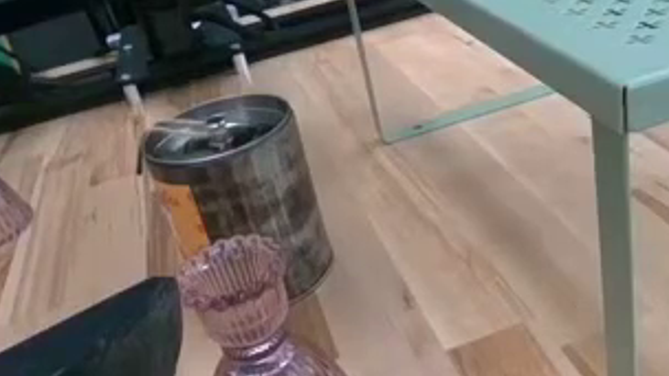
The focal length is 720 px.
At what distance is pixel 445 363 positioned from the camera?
303 mm

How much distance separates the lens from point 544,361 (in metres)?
0.29

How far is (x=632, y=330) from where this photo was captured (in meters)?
0.19

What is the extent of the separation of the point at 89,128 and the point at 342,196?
30.9cm

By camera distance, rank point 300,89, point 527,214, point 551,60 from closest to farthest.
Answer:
point 551,60
point 527,214
point 300,89

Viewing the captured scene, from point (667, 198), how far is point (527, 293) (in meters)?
0.10

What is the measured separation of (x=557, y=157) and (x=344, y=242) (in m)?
0.14

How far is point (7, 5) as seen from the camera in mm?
1004

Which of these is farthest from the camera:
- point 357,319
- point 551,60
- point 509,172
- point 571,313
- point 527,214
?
point 509,172

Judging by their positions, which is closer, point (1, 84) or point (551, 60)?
point (551, 60)

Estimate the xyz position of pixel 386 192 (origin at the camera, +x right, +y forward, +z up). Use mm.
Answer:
(33, 440, -3)

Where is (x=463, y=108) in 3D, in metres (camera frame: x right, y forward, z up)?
(0.094, 0.515, 0.058)

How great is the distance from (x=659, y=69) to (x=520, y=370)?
0.17 meters

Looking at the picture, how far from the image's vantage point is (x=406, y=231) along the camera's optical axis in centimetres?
39.6

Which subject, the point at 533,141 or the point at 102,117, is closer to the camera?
the point at 533,141

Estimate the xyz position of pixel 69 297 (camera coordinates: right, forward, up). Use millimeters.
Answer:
(-150, 416, -63)

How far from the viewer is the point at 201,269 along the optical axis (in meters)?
0.24

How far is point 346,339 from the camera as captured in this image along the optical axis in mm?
332

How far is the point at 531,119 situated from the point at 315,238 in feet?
0.64

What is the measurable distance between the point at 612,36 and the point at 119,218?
1.245ft

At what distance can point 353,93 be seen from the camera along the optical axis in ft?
1.92

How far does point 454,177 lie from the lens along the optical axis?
1.434ft

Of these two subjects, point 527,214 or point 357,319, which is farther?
point 527,214
